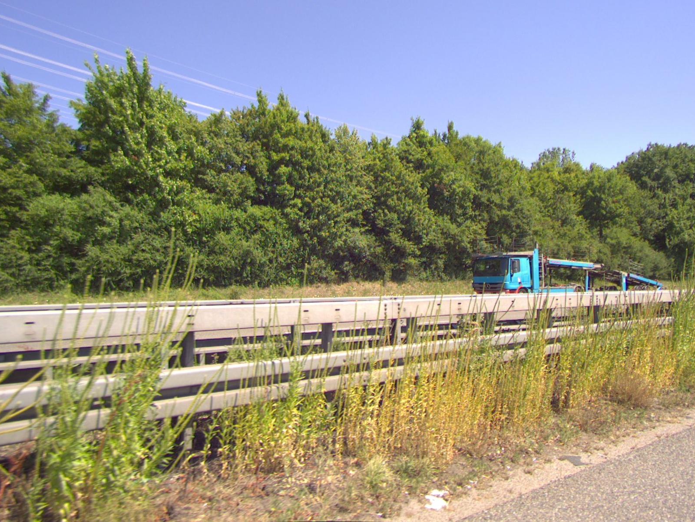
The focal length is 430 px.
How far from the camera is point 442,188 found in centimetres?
3784

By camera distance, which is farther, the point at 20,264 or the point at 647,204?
the point at 647,204

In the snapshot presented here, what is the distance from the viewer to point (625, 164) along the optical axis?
62.3 metres

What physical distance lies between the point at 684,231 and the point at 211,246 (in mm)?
60468

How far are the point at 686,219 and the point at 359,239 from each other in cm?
5234

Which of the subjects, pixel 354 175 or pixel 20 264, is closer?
pixel 20 264

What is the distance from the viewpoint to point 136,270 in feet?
75.5

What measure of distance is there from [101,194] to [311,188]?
12.9 metres

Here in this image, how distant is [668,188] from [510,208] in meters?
36.2

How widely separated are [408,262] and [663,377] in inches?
1117

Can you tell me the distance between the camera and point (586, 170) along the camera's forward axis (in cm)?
5913

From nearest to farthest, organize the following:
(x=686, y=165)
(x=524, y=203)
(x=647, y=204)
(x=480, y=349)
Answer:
(x=480, y=349), (x=524, y=203), (x=647, y=204), (x=686, y=165)

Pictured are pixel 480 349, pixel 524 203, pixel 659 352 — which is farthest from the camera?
pixel 524 203

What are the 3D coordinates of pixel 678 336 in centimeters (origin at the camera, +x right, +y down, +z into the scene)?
(445, 97, 591)

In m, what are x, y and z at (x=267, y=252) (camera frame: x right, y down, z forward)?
(-5.11, -0.49, 27.19)

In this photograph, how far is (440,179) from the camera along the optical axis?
1452 inches

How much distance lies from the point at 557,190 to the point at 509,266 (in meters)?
36.1

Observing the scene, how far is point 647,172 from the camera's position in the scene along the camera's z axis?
62.1 meters

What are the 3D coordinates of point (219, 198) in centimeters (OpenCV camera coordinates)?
(-788, -369, 2596)

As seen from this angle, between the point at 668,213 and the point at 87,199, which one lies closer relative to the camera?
the point at 87,199

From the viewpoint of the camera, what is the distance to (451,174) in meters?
37.5

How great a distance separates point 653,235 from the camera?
65529mm

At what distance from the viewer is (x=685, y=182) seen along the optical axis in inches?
2395
